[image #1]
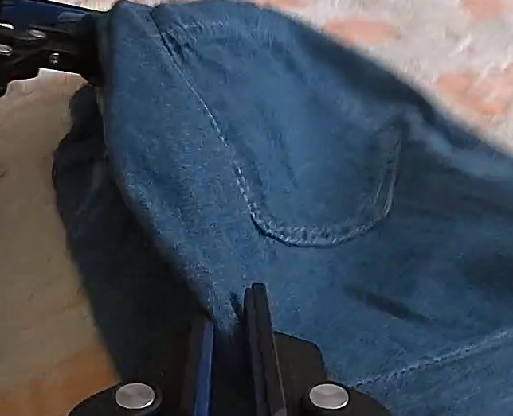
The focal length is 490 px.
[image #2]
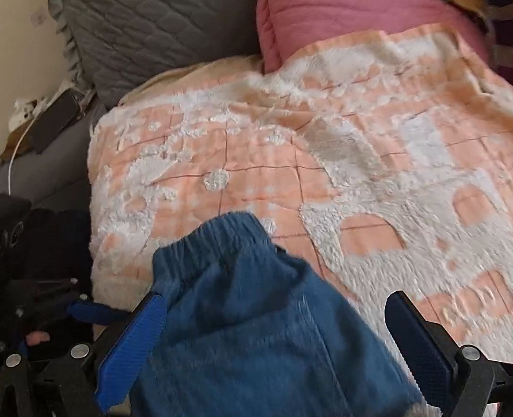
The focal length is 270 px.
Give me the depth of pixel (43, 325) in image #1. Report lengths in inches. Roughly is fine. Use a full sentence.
The camera is separated from pixel (43, 325) in image #1 by 8 inches.
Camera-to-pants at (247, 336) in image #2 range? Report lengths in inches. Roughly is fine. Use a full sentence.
The pants at (247, 336) in image #2 lies at roughly 6 inches from the camera.
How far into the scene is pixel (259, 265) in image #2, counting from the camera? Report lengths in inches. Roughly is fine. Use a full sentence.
The camera's distance to pixel (259, 265) in image #2 comes out to 6 inches.
